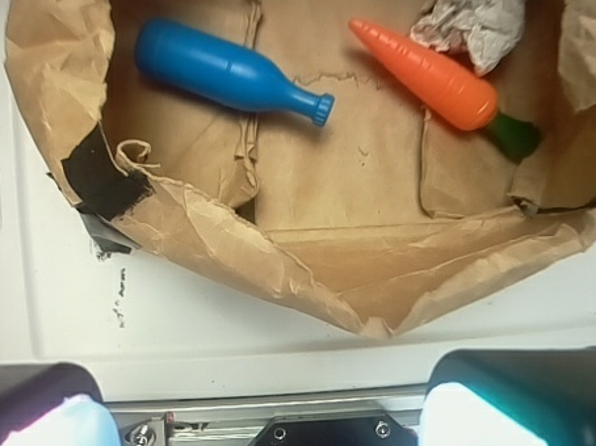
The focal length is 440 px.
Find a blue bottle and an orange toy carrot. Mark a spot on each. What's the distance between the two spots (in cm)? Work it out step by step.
Blue bottle: pixel (179, 55), depth ≈ 23.5 cm
Orange toy carrot: pixel (456, 95), depth ≈ 23.8 cm
Gap across the image ≈ 15.6 cm
Depth gap = 23.8 − 23.5 = 0.3 cm
Straight-line distance = √(gap across the image² + depth gap²) = √(15.6² + 0.3²) = 15.6 cm
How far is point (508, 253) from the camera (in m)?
0.140
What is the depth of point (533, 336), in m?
0.262
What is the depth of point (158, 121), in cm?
26.2
